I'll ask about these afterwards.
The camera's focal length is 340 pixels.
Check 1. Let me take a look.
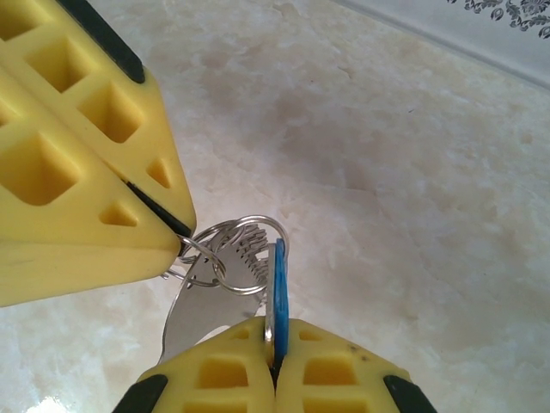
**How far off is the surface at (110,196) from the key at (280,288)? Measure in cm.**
Approx. 4.2 cm

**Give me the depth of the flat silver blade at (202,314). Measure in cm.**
Approx. 14.2 cm

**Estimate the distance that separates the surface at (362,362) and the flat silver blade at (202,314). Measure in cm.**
Approx. 9.0 cm

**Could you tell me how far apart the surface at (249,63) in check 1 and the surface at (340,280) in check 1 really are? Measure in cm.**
Approx. 30.9 cm

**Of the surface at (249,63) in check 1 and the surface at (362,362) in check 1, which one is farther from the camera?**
The surface at (249,63) in check 1

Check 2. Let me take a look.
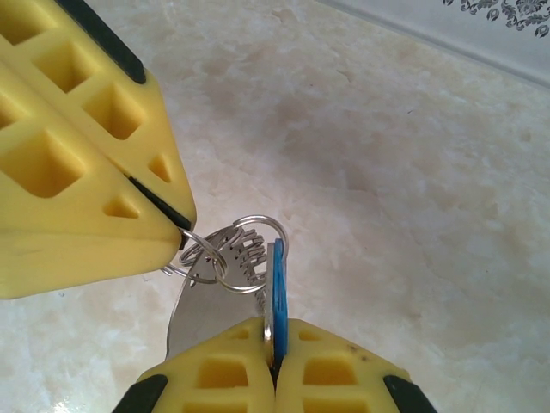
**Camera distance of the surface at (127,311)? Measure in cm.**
Approx. 31.7 cm

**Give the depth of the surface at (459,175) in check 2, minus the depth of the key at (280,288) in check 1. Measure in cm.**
29.1 cm

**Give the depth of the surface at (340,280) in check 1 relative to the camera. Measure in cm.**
Approx. 32.0 cm

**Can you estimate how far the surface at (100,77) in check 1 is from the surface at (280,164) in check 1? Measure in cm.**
Approx. 31.5 cm

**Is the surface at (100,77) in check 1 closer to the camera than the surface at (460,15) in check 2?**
Yep

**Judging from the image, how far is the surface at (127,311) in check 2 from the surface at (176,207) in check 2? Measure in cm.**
Approx. 28.7 cm

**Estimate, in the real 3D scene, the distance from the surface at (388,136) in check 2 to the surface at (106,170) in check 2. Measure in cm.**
Approx. 38.2 cm

